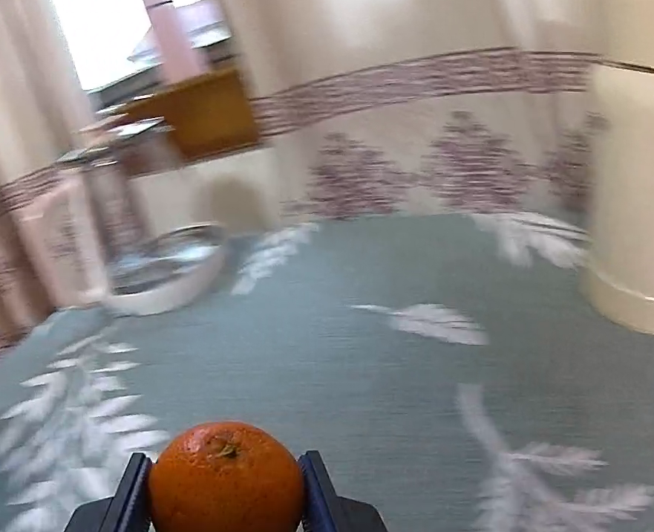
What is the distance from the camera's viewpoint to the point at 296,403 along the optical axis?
0.286 meters

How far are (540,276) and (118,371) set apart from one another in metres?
0.377

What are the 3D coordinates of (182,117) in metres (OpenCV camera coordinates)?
(-0.198, -0.222, 0.619)

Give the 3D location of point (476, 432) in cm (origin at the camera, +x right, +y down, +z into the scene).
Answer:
(8.8, 8.7, 23.5)

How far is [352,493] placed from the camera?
0.216m

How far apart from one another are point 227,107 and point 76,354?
386mm

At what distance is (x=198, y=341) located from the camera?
379 millimetres

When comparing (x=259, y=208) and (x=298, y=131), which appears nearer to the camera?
(x=298, y=131)

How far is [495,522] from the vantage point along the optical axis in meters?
0.183

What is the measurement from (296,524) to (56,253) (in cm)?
41.0

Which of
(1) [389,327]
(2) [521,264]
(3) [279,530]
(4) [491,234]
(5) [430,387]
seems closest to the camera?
(3) [279,530]

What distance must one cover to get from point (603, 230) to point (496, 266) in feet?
0.373

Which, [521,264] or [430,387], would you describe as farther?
[521,264]

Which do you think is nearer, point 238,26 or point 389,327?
point 389,327

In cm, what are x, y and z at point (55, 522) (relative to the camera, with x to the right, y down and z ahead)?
(-16.6, 15.8, 21.4)

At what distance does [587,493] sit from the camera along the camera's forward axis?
7.19 inches

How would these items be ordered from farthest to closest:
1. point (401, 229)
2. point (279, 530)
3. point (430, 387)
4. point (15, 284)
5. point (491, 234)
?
point (15, 284)
point (401, 229)
point (491, 234)
point (430, 387)
point (279, 530)

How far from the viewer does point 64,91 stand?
0.589 m

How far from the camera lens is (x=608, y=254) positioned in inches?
11.86

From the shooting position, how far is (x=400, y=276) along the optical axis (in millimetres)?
408

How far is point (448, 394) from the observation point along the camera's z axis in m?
0.266

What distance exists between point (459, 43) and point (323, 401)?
1.363ft

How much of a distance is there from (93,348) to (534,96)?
54.8 centimetres
